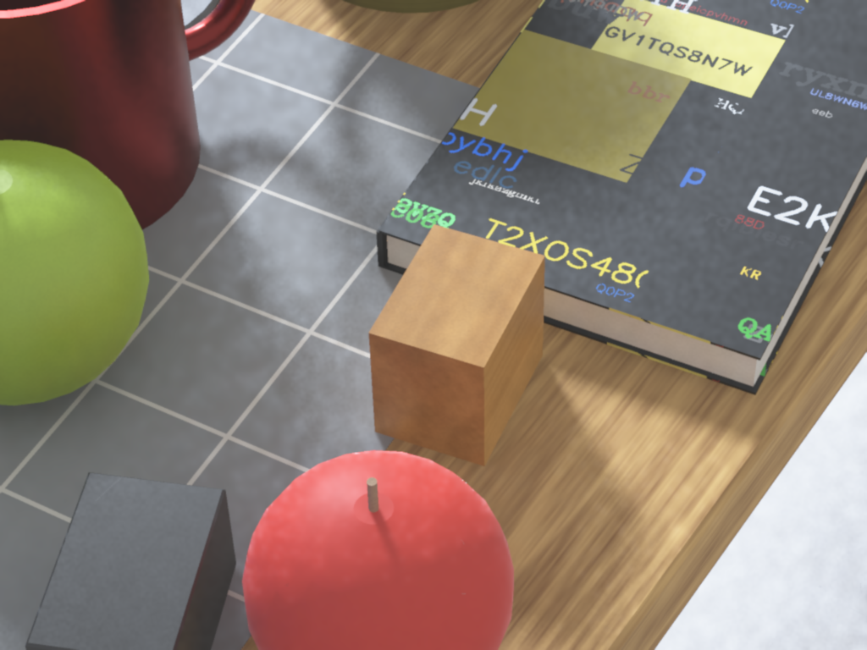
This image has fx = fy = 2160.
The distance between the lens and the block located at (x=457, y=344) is 578 mm.
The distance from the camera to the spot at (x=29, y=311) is 575 mm.
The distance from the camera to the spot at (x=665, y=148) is 667 mm.
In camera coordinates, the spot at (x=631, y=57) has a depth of 697 mm.
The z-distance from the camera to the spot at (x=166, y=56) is 641 mm.
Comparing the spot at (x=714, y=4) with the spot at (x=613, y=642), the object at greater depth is the spot at (x=714, y=4).
